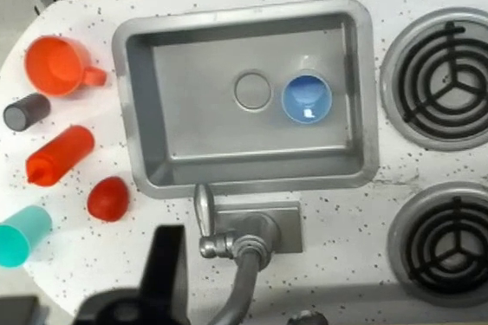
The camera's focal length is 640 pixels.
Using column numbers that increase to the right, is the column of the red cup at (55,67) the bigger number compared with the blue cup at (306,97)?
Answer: No
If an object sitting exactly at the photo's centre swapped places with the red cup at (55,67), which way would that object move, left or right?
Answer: Left
